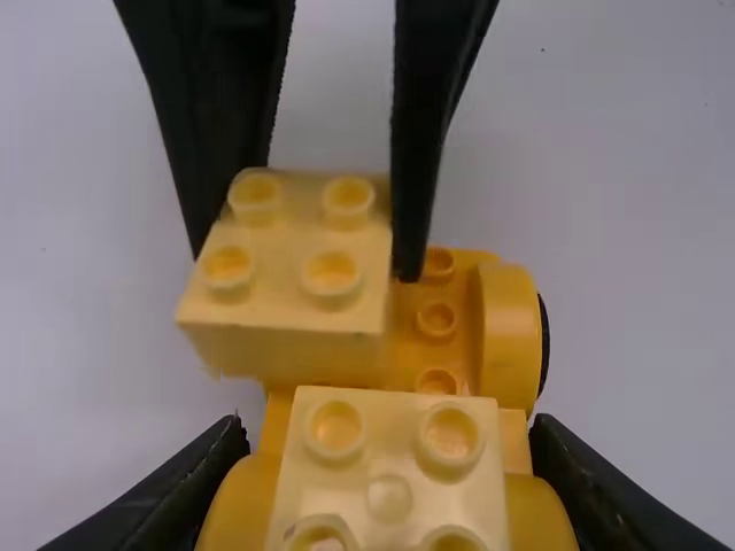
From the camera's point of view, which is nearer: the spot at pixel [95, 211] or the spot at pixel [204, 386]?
the spot at pixel [204, 386]
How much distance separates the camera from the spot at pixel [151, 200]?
6.1 inches
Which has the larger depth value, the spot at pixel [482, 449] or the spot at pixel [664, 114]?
the spot at pixel [664, 114]
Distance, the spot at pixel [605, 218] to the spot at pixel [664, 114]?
3.0 inches
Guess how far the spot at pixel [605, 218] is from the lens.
5.8 inches
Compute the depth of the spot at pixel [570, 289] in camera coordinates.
5.2 inches
